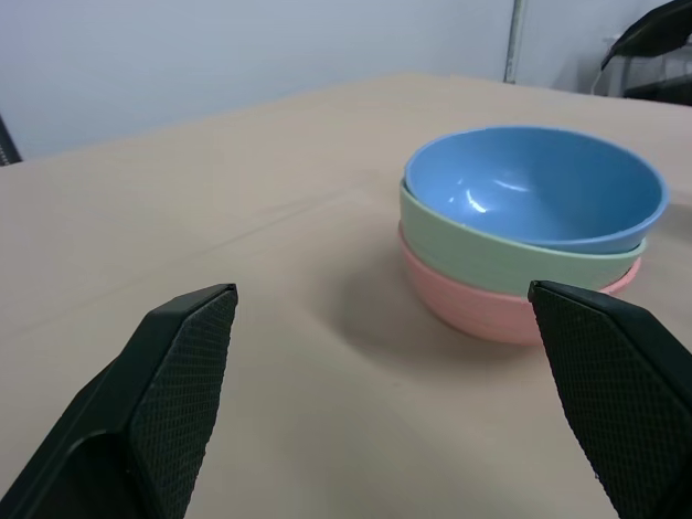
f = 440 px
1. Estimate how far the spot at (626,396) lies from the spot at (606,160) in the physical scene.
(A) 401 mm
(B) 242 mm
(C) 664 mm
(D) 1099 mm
B
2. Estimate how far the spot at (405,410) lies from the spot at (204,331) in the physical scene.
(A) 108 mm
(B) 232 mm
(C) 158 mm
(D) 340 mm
C
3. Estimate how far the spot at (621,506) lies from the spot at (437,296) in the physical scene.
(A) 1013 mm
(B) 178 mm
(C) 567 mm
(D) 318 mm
B
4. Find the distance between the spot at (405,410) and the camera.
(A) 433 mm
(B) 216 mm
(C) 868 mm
B
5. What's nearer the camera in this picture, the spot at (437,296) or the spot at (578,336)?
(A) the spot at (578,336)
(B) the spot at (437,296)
A
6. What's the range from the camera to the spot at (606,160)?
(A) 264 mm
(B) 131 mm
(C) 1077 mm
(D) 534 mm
A
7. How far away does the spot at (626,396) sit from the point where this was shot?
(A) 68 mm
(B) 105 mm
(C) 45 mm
A
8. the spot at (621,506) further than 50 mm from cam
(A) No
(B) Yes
B
